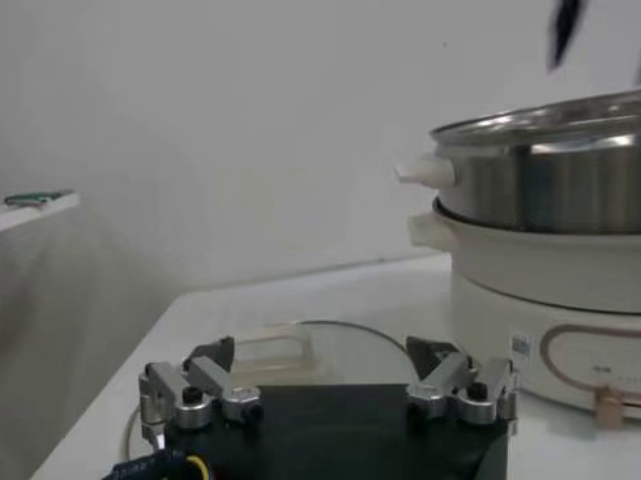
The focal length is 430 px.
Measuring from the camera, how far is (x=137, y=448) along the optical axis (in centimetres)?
37.2

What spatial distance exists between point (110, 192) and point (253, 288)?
0.962 ft

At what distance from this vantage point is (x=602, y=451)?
0.304 metres

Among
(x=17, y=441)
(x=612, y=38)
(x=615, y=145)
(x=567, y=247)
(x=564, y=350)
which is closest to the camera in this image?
(x=615, y=145)

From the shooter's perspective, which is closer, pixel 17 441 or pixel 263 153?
pixel 263 153

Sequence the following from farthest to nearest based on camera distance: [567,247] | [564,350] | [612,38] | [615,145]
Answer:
[612,38]
[564,350]
[567,247]
[615,145]

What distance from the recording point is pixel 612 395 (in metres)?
0.308

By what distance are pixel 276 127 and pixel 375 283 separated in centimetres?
29.1

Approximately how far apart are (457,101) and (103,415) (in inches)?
25.05

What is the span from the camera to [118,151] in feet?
2.265

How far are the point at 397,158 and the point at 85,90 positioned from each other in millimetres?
511

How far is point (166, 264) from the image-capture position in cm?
74.1

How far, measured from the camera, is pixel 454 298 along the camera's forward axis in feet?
1.405

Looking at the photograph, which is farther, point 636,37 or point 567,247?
point 636,37

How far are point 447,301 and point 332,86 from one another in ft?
1.193

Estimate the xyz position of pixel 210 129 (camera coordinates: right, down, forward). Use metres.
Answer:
(-0.177, -0.177, 0.682)

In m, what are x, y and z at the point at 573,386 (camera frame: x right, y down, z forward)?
(0.187, 0.109, 0.324)

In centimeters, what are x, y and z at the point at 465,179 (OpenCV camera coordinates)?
(11.8, -4.9, 35.7)

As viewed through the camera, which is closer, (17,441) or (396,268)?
(396,268)

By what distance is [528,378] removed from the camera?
350 millimetres

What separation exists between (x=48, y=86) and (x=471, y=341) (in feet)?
2.352

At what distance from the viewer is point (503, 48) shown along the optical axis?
0.651 m

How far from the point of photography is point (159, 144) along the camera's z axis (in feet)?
2.256
